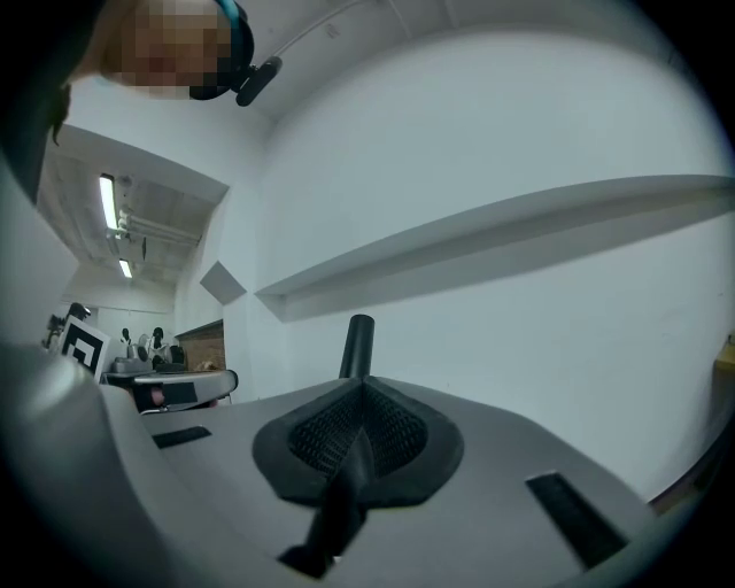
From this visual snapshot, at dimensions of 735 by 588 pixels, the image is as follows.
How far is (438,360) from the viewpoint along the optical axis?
0.501 meters

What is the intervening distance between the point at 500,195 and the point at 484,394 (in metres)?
0.546

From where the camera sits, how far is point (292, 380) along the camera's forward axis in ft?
2.613

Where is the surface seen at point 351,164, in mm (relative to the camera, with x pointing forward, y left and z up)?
(555, 52, 467)

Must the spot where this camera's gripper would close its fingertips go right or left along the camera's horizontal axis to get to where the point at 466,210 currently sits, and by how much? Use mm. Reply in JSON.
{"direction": "right", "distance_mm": 248}

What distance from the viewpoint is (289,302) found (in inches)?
34.08

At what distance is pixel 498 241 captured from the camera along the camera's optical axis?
45.0 cm

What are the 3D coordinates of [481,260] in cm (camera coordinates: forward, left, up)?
(47.3, -35.6, 9.7)

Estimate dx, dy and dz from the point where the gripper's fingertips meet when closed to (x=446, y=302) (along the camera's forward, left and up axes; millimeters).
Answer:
(405, -256, 19)

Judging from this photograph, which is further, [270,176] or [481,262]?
[270,176]

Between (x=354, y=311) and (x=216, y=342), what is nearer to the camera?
(x=354, y=311)

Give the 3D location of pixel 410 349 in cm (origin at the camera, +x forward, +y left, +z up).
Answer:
(54.7, -14.6, -19.2)

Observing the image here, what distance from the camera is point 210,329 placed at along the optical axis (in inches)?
62.65

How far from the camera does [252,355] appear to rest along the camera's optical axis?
2.263 feet

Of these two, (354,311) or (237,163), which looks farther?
(237,163)

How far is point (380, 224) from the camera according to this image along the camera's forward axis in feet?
1.534

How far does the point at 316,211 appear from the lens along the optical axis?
0.607 m

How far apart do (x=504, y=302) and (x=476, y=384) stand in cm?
25.7

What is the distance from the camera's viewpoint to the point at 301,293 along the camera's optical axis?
82.8 cm

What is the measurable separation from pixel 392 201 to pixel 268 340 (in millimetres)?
813

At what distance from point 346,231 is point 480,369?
0.587 m

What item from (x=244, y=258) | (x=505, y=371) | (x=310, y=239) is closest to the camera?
(x=505, y=371)

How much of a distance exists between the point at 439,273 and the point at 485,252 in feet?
0.528

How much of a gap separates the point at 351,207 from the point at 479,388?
69.0 centimetres

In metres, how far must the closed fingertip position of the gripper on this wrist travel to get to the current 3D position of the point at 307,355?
0.753

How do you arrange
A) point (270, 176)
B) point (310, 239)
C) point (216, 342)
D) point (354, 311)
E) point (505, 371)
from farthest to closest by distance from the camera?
point (216, 342) → point (270, 176) → point (354, 311) → point (310, 239) → point (505, 371)

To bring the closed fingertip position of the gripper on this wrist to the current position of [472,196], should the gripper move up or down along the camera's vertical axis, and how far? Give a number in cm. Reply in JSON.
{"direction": "up", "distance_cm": 28.3}
